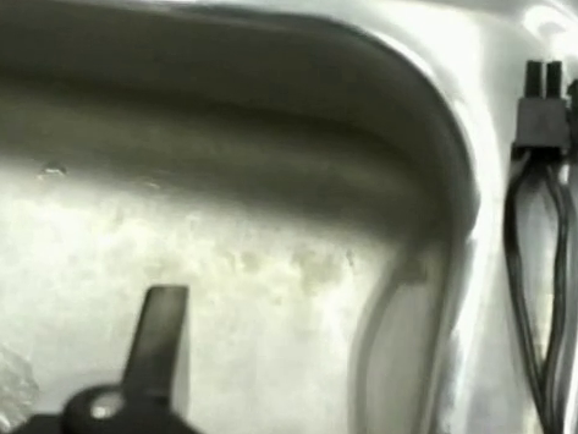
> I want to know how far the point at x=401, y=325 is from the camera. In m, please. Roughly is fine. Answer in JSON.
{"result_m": 0.34}
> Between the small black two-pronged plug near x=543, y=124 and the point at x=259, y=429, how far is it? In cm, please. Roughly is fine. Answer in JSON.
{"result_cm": 19}
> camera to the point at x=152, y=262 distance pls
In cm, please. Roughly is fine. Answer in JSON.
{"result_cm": 37}
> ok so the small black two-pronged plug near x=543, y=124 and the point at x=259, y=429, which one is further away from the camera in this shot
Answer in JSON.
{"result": "point at x=259, y=429"}
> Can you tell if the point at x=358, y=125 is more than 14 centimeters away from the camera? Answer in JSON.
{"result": true}
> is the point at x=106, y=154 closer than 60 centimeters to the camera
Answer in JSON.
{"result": true}
